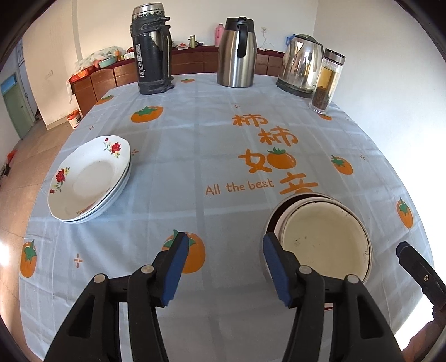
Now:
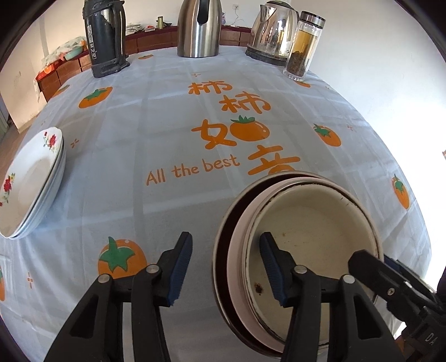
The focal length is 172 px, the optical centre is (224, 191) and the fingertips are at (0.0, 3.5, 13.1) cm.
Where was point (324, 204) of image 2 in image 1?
[332, 218]
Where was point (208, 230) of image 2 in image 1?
[250, 230]
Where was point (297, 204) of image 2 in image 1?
[313, 216]
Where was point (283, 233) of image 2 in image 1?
[305, 236]
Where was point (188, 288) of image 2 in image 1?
[235, 269]
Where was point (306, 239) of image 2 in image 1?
[320, 242]
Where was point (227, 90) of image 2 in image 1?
[264, 124]
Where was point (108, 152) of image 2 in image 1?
[169, 165]
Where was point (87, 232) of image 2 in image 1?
[153, 225]
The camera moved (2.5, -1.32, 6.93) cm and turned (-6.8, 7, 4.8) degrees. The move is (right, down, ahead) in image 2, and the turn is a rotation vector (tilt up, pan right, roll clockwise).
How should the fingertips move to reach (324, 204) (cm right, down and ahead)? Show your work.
Match in image 1: (332, 218)
Lens distortion: too large to triangulate
Depth by eye ≈ 11.7 cm
Right of the camera ≈ 7.7 cm
Down from the camera ≈ 1.0 cm
From the fingertips = (right, down, depth) − fingertips = (7.7, 1.0, 11.7) − (0.0, 3.5, 13.1) = (7.7, -2.5, -1.4) cm
Between the fingers? no
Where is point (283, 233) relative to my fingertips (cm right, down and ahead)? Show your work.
Match in image 1: (305, 236)
Lens distortion: too large to triangulate
Depth by eye ≈ 12.1 cm
Right of the camera ≈ 4.4 cm
Down from the camera ≈ 3.1 cm
From the fingertips = (right, down, depth) − fingertips = (4.4, 3.1, 12.1) − (0.0, 3.5, 13.1) = (4.4, -0.4, -1.0) cm
Between the fingers? maybe
